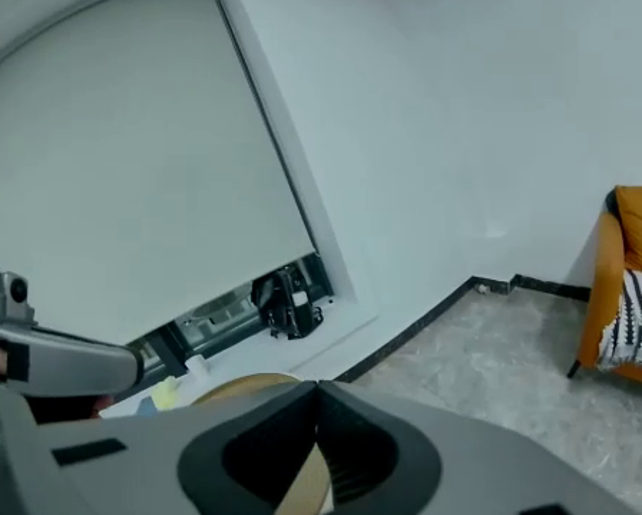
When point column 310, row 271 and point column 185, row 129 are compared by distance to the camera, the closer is point column 185, row 129.
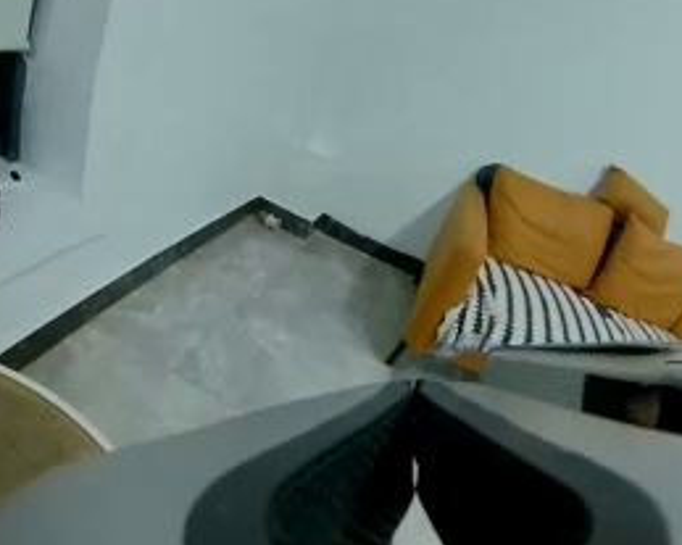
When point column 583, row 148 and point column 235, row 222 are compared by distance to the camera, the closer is point column 583, row 148.
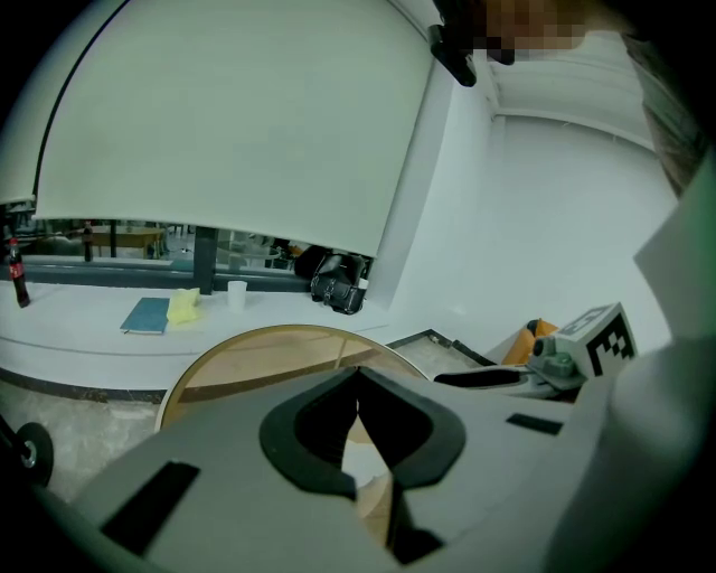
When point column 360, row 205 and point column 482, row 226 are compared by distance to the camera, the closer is point column 360, row 205.
